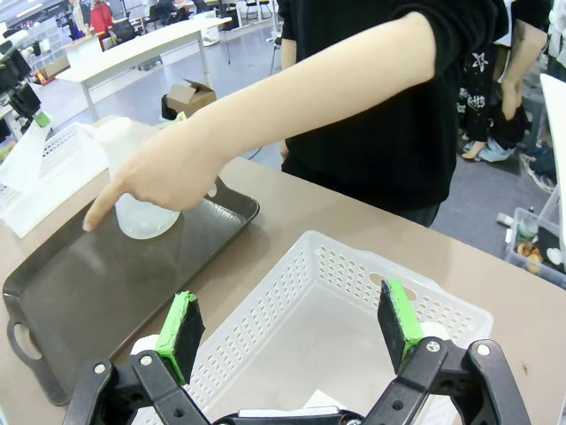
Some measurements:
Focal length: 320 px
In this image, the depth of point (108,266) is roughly 426 mm.
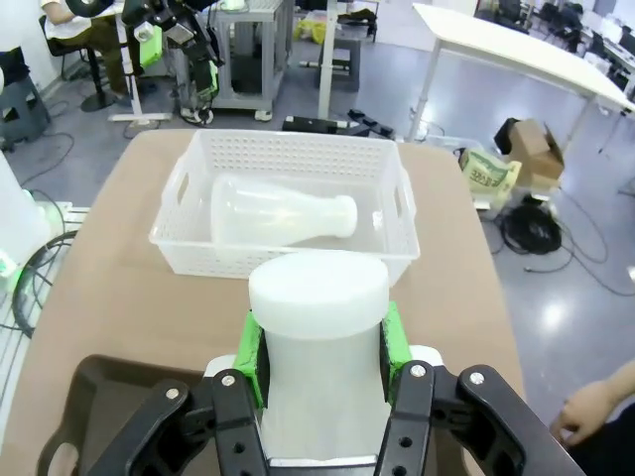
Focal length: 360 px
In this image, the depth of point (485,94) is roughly 2789 mm.
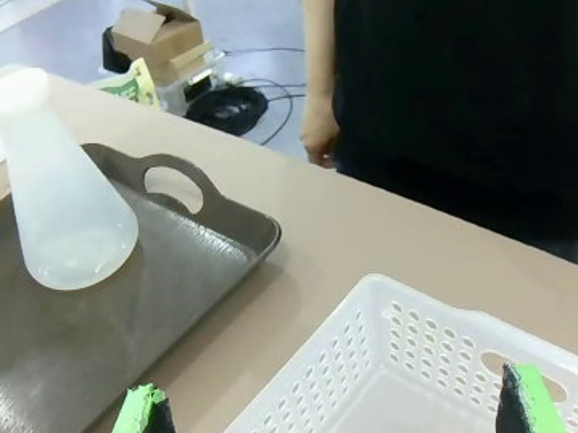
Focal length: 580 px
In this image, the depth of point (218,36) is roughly 2959 mm.
